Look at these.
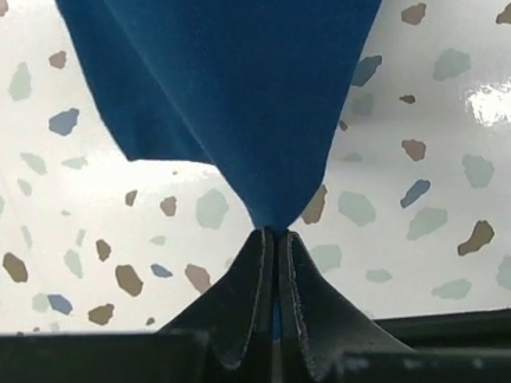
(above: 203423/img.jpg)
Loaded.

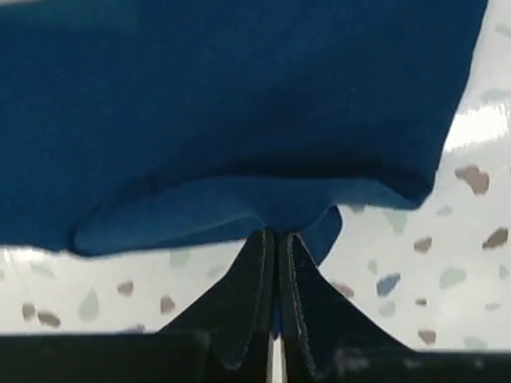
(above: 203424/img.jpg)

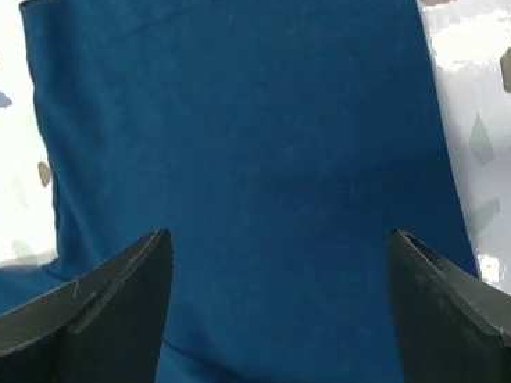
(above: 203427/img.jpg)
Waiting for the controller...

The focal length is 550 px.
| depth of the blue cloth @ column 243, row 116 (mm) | 204 |
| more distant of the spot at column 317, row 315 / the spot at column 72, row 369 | spot at column 317, row 315 |
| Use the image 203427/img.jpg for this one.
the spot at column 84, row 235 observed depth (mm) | 259 |
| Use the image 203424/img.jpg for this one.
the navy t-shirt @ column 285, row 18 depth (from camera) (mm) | 258 |
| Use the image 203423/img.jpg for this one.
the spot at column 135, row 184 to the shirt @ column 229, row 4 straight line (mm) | 103 |
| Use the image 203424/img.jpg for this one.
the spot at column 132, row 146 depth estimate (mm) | 283 |
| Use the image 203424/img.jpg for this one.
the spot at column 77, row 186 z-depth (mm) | 292 |
